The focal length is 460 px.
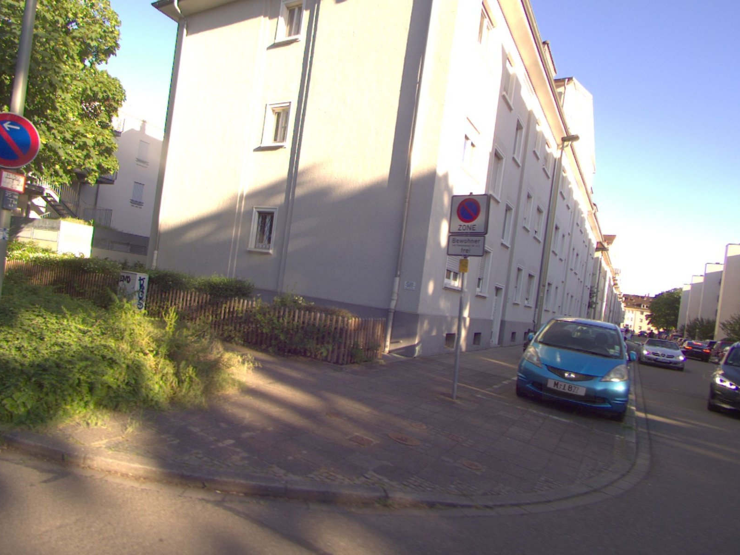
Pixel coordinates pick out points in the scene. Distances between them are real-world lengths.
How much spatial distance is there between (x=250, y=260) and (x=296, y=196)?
2412mm

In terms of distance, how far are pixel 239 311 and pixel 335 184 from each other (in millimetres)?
4696

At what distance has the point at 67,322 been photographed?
516 centimetres

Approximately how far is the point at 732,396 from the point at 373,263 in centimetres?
817

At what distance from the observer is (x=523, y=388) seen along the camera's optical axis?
7844 millimetres

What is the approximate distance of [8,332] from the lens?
438 centimetres

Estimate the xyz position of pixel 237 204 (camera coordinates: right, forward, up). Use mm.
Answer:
(-4123, 14039, 2189)

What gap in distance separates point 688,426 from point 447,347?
588 centimetres

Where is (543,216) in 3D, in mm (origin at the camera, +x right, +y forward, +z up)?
(8458, 22908, 2867)

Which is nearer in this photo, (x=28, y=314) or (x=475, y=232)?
(x=28, y=314)

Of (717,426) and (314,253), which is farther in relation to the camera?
(314,253)

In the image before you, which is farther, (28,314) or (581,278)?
(581,278)

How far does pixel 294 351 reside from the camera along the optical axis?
8634 mm

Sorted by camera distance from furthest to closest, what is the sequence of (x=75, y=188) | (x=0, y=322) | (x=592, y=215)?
1. (x=592, y=215)
2. (x=75, y=188)
3. (x=0, y=322)

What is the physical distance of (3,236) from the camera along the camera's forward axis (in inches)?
893

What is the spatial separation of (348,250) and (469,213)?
16.8 feet

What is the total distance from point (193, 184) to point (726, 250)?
85.5 meters

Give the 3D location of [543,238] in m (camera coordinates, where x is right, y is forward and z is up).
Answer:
(8.69, 23.42, 1.85)

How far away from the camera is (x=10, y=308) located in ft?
14.3

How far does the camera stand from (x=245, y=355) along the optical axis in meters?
7.98

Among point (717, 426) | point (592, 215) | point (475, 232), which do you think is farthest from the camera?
point (592, 215)

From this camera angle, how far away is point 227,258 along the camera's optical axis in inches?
554

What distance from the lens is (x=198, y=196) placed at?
14998mm
